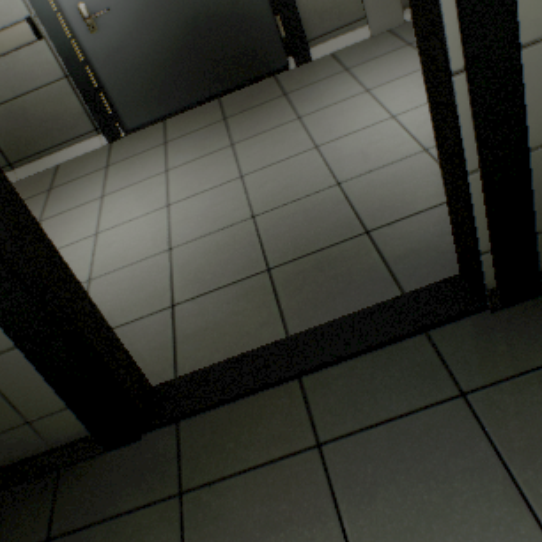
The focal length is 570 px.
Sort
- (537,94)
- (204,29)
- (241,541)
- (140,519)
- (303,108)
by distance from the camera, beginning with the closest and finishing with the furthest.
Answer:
(537,94)
(241,541)
(140,519)
(303,108)
(204,29)

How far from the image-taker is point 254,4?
4293mm

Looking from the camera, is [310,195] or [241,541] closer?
[241,541]

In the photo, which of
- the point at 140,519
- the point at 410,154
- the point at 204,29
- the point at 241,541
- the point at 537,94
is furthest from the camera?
the point at 204,29

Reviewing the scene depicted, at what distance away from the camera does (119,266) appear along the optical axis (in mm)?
3197

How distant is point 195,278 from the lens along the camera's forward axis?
2.87 meters

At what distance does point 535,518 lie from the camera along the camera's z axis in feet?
5.18

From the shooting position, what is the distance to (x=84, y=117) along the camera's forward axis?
4.60m

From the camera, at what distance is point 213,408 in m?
2.20

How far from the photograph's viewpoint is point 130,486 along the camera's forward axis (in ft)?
6.77

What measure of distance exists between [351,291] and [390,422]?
66 cm

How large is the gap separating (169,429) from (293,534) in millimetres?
663

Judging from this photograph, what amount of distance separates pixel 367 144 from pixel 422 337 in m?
1.54

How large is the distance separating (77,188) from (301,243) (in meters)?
2.24

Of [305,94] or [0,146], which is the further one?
[0,146]

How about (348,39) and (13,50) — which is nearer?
(13,50)

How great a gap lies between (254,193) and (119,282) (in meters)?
0.93

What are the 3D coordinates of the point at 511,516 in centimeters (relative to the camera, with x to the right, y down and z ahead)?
(64, 65, 160)

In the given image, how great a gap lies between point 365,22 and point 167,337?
130 inches

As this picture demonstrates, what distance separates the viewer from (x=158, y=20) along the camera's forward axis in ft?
13.9

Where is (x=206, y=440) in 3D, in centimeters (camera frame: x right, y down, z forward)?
(-24, 61, 211)

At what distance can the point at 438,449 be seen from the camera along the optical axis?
71.1 inches

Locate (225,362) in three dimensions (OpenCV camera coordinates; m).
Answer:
(-0.19, 0.36, 2.33)
